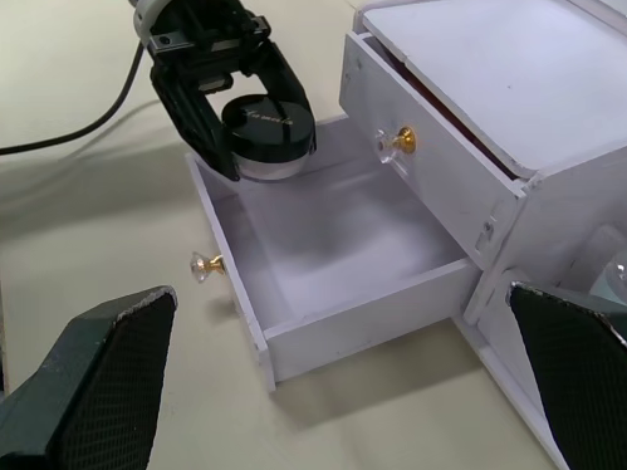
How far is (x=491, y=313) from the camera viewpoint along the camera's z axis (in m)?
0.26

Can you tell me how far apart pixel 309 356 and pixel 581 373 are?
0.18 m

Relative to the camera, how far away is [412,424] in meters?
0.25

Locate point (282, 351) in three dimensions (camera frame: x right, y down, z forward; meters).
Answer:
(-0.015, 0.056, 0.236)

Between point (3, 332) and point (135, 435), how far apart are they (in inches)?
10.01

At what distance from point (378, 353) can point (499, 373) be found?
0.06 m

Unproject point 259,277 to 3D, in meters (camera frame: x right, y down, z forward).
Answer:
(-0.032, 0.025, 0.294)

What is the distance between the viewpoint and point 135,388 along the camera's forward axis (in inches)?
3.04

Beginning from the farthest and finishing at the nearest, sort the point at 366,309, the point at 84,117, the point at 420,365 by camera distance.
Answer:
the point at 84,117 > the point at 420,365 > the point at 366,309

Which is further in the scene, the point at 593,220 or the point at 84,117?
the point at 84,117

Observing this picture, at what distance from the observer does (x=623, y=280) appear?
0.21m

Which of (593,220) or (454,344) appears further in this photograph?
(454,344)

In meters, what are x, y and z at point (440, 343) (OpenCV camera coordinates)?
(0.073, 0.062, 0.282)

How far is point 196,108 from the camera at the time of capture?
0.27m

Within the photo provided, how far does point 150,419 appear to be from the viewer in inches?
3.30

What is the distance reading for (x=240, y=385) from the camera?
0.26 meters

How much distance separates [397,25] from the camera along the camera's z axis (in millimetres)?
277

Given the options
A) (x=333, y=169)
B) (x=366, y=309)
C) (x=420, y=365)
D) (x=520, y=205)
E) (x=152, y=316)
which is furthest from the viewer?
(x=333, y=169)

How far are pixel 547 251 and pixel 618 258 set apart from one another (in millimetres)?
35

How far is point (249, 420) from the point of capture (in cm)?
24.8

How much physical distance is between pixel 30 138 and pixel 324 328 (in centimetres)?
30.7

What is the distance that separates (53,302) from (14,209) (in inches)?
3.74

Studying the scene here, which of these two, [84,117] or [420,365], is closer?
[420,365]
